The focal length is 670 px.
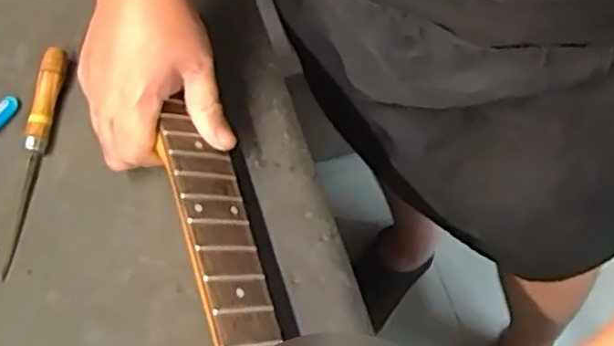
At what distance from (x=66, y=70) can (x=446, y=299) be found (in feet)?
2.841

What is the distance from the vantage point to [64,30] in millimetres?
593

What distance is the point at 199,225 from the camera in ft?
1.478

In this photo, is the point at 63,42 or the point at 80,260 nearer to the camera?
the point at 80,260

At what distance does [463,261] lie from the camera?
1250 mm

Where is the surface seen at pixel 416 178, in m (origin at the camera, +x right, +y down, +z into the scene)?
(0.109, 0.006, 0.670)

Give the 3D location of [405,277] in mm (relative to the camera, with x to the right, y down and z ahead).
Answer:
(180, 192, 1227)

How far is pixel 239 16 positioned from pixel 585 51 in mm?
284

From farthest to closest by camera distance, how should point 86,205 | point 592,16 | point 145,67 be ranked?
1. point 86,205
2. point 145,67
3. point 592,16

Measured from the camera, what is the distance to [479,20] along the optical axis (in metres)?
0.404

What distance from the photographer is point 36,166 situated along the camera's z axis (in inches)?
20.95

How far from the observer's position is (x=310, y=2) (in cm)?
59.4

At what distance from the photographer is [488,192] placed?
0.617m

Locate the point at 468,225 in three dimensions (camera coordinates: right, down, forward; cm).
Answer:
(16.5, 5.3, 68.5)

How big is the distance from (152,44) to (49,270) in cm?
18.5

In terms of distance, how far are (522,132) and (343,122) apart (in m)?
0.327

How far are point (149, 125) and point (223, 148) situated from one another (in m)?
0.057

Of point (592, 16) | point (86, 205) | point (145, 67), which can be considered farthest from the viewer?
point (86, 205)

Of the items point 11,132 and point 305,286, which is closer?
point 305,286

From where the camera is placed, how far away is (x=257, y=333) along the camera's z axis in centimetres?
43.1

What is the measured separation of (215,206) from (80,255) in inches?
4.64

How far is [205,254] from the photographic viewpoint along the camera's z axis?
441mm

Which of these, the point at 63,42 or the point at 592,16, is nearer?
the point at 592,16
